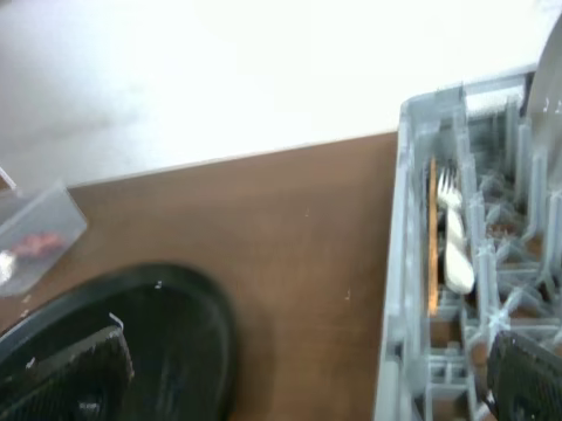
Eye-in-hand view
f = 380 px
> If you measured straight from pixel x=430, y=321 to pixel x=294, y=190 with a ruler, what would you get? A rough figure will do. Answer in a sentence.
In the real scene, pixel x=430, y=321 and pixel x=294, y=190 are separated by 13 inches, point to point.
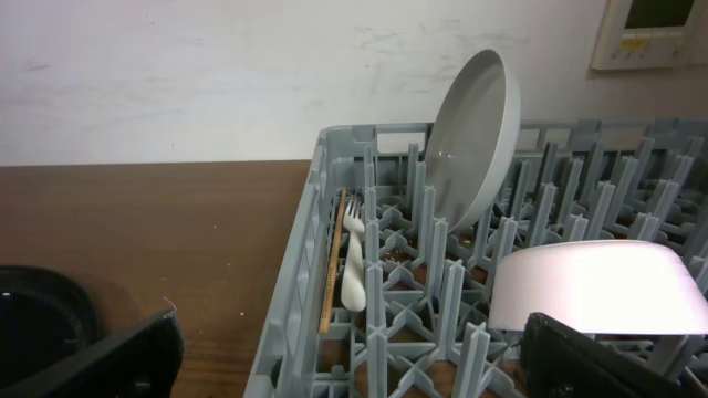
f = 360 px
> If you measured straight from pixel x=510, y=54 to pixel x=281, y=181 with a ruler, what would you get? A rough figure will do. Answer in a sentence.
In the real scene, pixel x=510, y=54 and pixel x=281, y=181 are separated by 16 inches, point to point.
